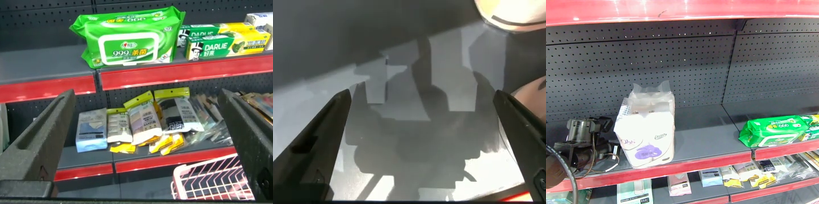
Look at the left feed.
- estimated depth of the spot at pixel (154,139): 0.720 meters
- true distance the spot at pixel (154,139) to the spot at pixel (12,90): 0.495 meters
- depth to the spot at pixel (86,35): 0.343 meters
